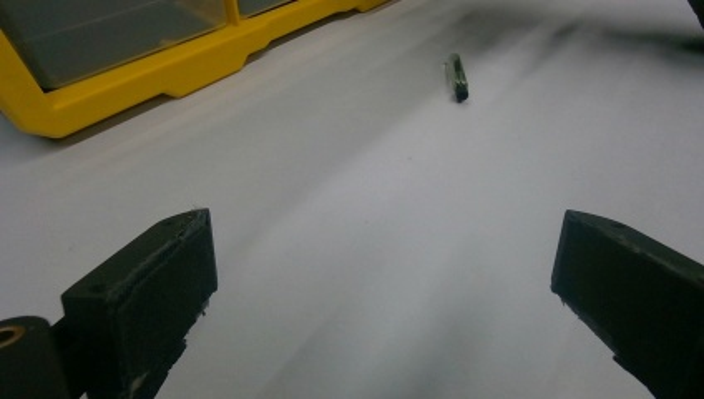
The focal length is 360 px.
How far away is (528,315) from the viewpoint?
0.15 metres

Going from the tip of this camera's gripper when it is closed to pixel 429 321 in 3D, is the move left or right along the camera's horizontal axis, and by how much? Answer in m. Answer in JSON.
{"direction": "right", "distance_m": 0.021}

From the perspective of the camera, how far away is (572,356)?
136 mm

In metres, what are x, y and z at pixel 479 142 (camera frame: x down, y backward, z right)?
(-0.034, -0.215, 0.076)

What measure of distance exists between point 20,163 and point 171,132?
72mm

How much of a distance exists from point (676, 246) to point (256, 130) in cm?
22.5

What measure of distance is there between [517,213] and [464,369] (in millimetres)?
86

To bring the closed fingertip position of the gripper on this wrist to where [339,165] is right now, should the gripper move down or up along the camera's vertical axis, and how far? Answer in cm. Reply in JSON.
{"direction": "up", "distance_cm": 2.6}

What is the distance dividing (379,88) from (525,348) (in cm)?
17.8

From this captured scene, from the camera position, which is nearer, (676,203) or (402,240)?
(402,240)

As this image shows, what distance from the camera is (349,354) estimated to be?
13.1 centimetres

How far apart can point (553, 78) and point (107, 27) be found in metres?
0.29

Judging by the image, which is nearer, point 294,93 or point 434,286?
point 434,286

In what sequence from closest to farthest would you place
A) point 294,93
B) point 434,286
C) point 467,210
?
point 434,286
point 467,210
point 294,93

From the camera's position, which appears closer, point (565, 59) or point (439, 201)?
point (439, 201)

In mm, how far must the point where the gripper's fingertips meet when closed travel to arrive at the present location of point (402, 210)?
66

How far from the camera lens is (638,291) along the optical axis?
68 millimetres

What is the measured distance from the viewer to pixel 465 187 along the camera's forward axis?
19.1 cm

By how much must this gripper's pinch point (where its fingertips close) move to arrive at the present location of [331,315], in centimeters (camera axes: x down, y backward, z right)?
(3.7, -2.7, -1.8)

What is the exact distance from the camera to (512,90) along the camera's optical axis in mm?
255

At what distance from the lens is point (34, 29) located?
16.8cm

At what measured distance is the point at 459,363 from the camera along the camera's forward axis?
132mm

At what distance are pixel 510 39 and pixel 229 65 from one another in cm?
23.4

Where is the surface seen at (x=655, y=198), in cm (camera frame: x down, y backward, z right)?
(-0.1, -19.4, 16.4)

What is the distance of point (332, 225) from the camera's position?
16.9cm

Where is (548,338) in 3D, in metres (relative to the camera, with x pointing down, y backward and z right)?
(0.054, -0.140, 0.077)

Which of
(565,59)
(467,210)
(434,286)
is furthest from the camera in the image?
(565,59)
